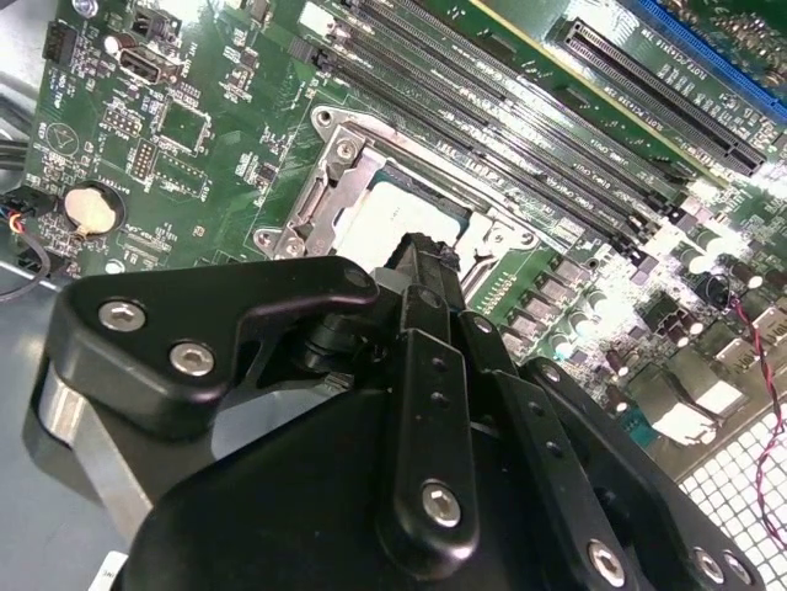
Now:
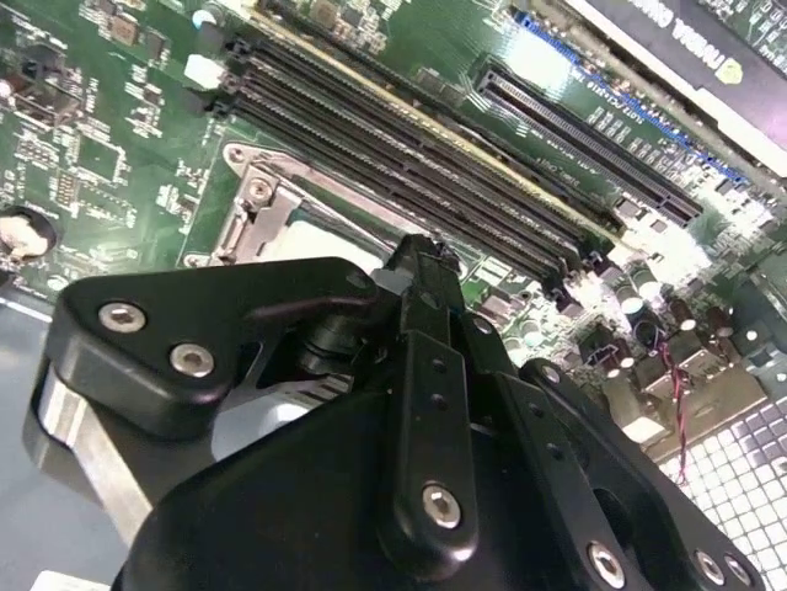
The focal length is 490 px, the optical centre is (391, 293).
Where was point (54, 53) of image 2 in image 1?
[161, 18]
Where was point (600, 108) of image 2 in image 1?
[667, 66]
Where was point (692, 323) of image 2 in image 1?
[759, 280]
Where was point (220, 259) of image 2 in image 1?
[295, 229]
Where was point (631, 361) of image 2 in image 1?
[700, 327]
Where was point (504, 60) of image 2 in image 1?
[583, 20]
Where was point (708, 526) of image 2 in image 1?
on the gripper
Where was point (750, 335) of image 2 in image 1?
out of view
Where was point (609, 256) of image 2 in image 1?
[682, 207]
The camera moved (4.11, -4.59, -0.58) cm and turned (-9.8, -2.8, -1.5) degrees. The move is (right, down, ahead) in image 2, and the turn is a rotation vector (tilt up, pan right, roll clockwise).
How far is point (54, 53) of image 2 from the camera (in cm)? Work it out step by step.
Match in image 1: (161, 18)
Lens distortion: small
Without the rotation = (161, 18) rotated by (9.8, 2.8, 1.5) degrees = (173, -104)
Shift in y = -104 - 53 = -157 px
Pixels from centre = -104 - 293 = -397 px
Depth = (focal length * move down - pixels from centre * move ahead) / shift = (490 * (-4.59) - (-397) * (-0.58)) / (-157) = (-2249.1 - 230.26) / (-157) = -2479.36 / (-157) = 15.8 cm
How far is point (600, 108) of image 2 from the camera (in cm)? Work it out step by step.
Match in image 1: (667, 66)
Lens distortion: small
Without the rotation = (667, 66) rotated by (9.8, 2.8, 1.5) degrees = (739, -46)
Shift in y = -46 - 108 = -154 px
Pixels from centre = -46 - 293 = -339 px
Depth = (focal length * move down - pixels from centre * move ahead) / shift = (490 * (-4.59) - (-339) * (-0.58)) / (-154) = (-2249.1 - 196.62) / (-154) = -2445.72 / (-154) = 15.9 cm
